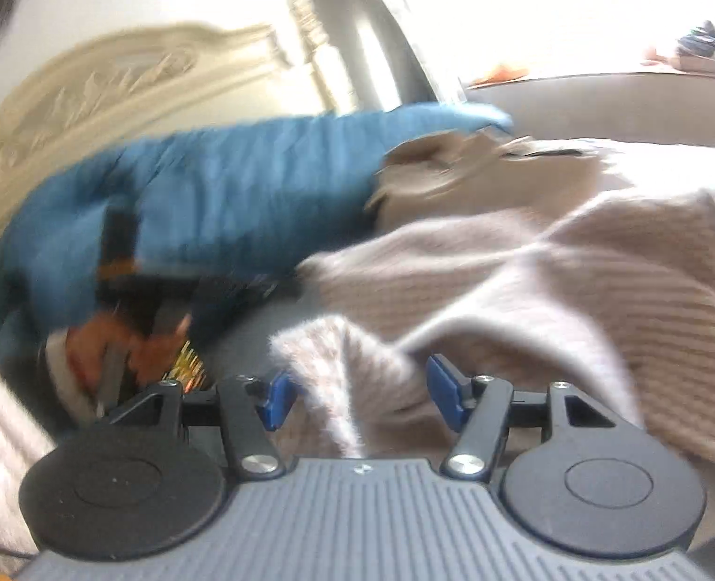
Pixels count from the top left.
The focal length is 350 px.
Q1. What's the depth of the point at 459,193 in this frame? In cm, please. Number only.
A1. 42.2

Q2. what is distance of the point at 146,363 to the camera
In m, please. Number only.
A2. 0.234

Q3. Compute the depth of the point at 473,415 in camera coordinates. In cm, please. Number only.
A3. 7.7

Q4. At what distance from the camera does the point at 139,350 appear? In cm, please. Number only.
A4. 23.0

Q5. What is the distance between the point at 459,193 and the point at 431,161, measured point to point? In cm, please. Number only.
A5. 8.0

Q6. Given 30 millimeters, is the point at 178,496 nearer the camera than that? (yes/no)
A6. no

